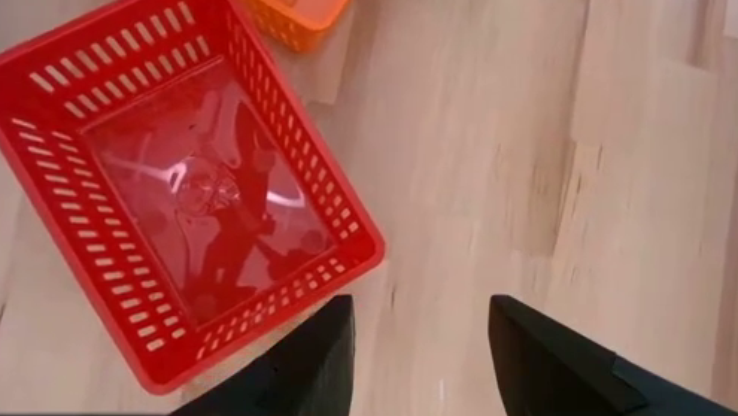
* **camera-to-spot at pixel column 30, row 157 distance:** 0.199 meters
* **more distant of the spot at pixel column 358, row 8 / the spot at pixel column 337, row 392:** The spot at pixel column 358, row 8
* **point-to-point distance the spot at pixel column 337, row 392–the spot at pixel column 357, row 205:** 0.126 meters
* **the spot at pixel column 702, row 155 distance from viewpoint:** 0.288 meters
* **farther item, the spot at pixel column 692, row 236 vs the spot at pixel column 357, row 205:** The spot at pixel column 692, row 236
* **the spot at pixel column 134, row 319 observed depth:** 0.202 meters
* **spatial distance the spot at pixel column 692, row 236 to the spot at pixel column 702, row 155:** 0.050 meters
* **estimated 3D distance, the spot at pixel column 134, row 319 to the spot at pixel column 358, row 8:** 0.197 meters
